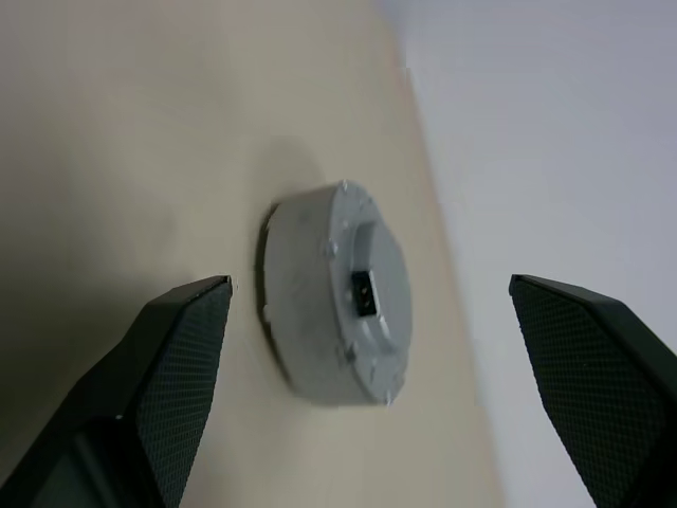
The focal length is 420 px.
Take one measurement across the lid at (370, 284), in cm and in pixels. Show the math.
True span ≈ 8.9 cm
Opposite edges: (355, 184), (389, 403)
Span in the image = √((389 - 355)² + (403 - 184)²) = 222 px
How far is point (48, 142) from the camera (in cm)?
9.2
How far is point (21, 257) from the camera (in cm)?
8.2
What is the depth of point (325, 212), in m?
0.154
